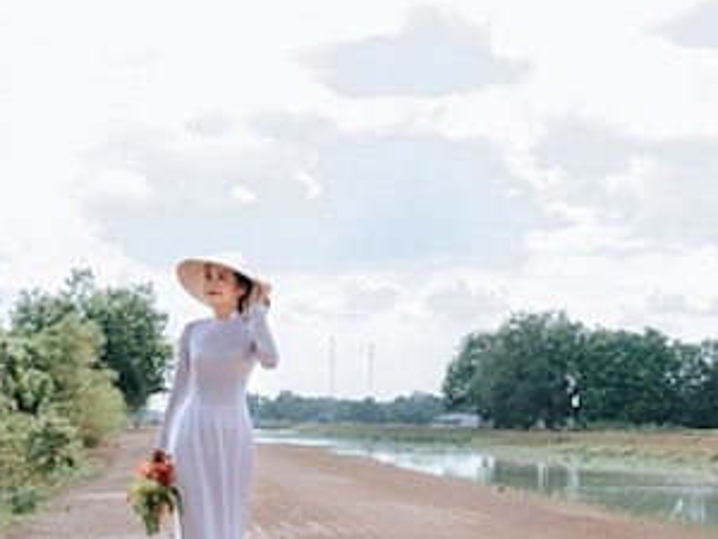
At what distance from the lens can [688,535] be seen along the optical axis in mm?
18148

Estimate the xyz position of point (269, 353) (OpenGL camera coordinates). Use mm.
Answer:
(-423, -393, -6976)

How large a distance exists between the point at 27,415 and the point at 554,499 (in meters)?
9.79

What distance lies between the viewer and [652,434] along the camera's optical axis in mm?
78832

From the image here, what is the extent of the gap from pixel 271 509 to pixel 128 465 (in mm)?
16495

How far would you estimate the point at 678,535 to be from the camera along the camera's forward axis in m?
18.0

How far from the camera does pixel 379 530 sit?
1587 centimetres

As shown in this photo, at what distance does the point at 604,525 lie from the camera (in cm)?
1895

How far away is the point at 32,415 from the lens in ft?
93.5

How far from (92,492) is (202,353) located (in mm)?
17614

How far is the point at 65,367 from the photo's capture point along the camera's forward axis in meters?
37.6

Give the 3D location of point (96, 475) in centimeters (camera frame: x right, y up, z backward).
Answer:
(-523, -409, -2975)

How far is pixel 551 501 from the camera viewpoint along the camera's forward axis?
25327 mm

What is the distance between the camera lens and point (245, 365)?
7071 mm

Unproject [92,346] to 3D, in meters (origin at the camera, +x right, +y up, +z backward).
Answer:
(-7.88, -2.23, -43.72)

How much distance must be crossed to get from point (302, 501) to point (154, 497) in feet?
45.1
